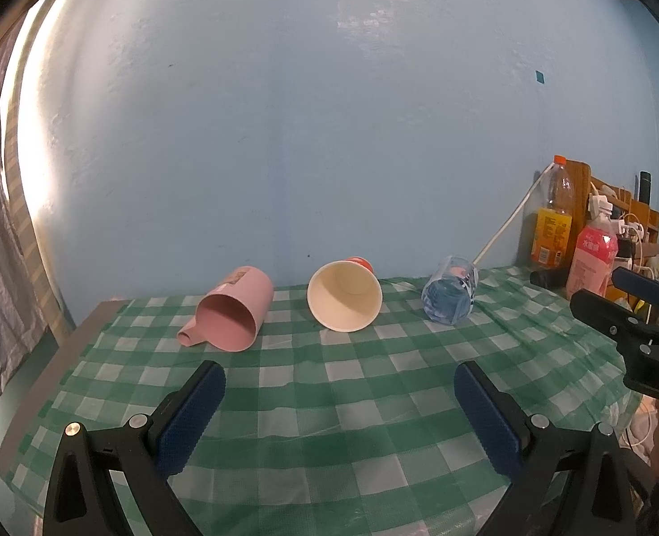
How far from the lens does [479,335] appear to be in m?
0.309

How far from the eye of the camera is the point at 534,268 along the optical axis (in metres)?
0.496

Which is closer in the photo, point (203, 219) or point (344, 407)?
point (344, 407)

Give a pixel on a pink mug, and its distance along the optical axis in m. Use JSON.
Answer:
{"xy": [233, 311], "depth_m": 0.325}

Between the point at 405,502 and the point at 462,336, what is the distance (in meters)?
0.227

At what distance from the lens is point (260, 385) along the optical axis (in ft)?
0.797

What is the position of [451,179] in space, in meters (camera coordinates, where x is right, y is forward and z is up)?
(0.220, 0.446, 0.163)

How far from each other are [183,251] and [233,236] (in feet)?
0.302

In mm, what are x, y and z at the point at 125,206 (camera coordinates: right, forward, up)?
(-344, 362, 107)

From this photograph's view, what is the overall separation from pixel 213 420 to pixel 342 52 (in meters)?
0.509

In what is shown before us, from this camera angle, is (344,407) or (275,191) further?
(275,191)

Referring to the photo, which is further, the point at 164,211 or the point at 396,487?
the point at 164,211

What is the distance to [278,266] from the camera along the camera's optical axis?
0.449 meters

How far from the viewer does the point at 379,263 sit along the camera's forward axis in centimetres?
48.0

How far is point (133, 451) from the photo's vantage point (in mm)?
45

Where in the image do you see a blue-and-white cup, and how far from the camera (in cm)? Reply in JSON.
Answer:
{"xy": [451, 296], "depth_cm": 32.3}

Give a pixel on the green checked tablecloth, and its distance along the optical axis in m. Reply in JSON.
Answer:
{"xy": [331, 410], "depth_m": 0.216}

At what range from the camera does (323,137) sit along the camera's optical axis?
38.8 centimetres

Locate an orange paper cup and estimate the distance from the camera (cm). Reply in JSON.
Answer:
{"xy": [345, 296], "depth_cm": 37.7}

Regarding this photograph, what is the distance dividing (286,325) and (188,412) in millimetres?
275

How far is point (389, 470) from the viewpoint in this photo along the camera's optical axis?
0.156 meters
